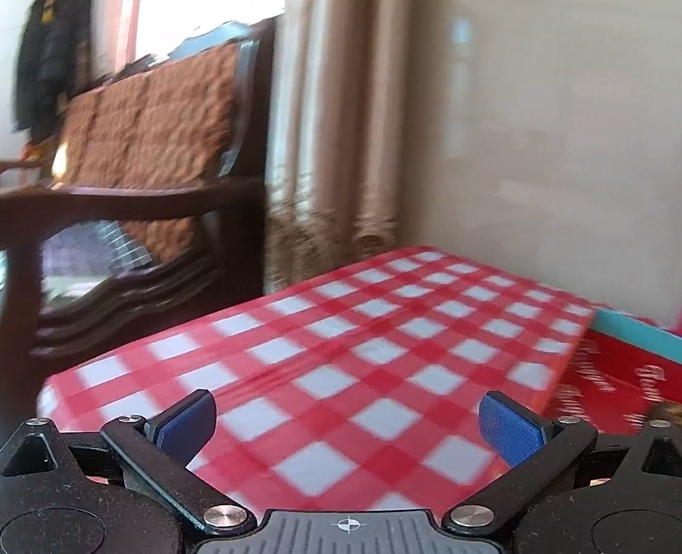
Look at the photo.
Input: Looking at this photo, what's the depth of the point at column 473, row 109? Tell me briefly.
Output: Roughly 56.7 cm.
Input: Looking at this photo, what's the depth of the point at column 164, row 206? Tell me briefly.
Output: Roughly 58.3 cm.
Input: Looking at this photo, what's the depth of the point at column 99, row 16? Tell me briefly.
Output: Roughly 139.5 cm.
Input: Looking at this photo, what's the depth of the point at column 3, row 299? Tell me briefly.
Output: Roughly 44.6 cm.
